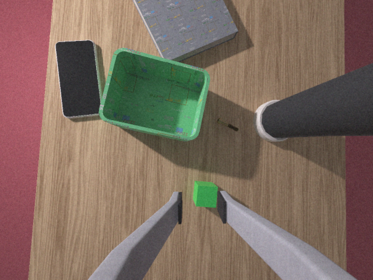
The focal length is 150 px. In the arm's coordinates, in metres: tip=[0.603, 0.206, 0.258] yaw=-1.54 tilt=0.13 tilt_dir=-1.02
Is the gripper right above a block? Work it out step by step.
Block: at (205, 194)
Where the gripper would land: (183, 170)
Error right in the image ~ 0.037 m
Error up in the image ~ -0.040 m
Image right, in the arm's axes = (cos(yaw), sin(yaw)) = (cos(-1.54), sin(-1.54)) = (0.031, -1.000)
Image up, in the arm's axes = (-sin(yaw), cos(yaw)) = (1.000, 0.031)
Move = error right * image right + error up * image up = 0.037 * (0.031, -1.000) + (-0.040) * (1.000, 0.031) = (-0.039, -0.038) m
Goal = tip + move = (0.603, 0.206) + (-0.039, -0.038) = (0.564, 0.168) m
Length of the move = sqrt((-0.039)**2 + (-0.038)**2) = 0.054 m
Lined up (within 0.02 m)? 0.054 >= 0.02, so no
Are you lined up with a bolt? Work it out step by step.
Bolt: at (226, 124)
Where the gripper would land: (183, 170)
Error right in the image ~ 0.094 m
Error up in the image ~ 0.093 m
Image right, in the arm's axes = (cos(yaw), sin(yaw)) = (cos(-1.54), sin(-1.54)) = (0.031, -1.000)
Image up, in the arm's axes = (-sin(yaw), cos(yaw)) = (1.000, 0.031)
Move = error right * image right + error up * image up = 0.094 * (0.031, -1.000) + 0.093 * (1.000, 0.031) = (0.096, -0.091) m
Goal = tip + move = (0.603, 0.206) + (0.096, -0.091) = (0.699, 0.115) m
Length of the move = sqrt(0.096**2 + (-0.091)**2) = 0.132 m
Lined up (within 0.02 m)? 0.132 >= 0.02, so no
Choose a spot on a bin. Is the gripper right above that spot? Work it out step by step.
Bin: at (154, 95)
Where the gripper would land: (183, 170)
Error right in the image ~ -0.056 m
Error up in the image ~ 0.156 m
Image right, in the arm's axes = (cos(yaw), sin(yaw)) = (cos(-1.54), sin(-1.54)) = (0.031, -1.000)
Image up, in the arm's axes = (-sin(yaw), cos(yaw)) = (1.000, 0.031)
Move = error right * image right + error up * image up = -0.056 * (0.031, -1.000) + 0.156 * (1.000, 0.031) = (0.154, 0.061) m
Goal = tip + move = (0.603, 0.206) + (0.154, 0.061) = (0.757, 0.267) m
Length of the move = sqrt(0.154**2 + 0.061**2) = 0.166 m
Lined up (within 0.02 m)? 0.166 >= 0.02, so no
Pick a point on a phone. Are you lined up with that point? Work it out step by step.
Phone: at (78, 78)
Where the gripper would land: (183, 170)
Error right in the image ~ -0.199 m
Error up in the image ~ 0.185 m
Image right, in the arm's axes = (cos(yaw), sin(yaw)) = (cos(-1.54), sin(-1.54)) = (0.031, -1.000)
Image up, in the arm's axes = (-sin(yaw), cos(yaw)) = (1.000, 0.031)
Move = error right * image right + error up * image up = -0.199 * (0.031, -1.000) + 0.185 * (1.000, 0.031) = (0.179, 0.205) m
Goal = tip + move = (0.603, 0.206) + (0.179, 0.205) = (0.782, 0.411) m
Length of the move = sqrt(0.179**2 + 0.205**2) = 0.272 m
Lined up (within 0.02 m)? 0.272 >= 0.02, so no
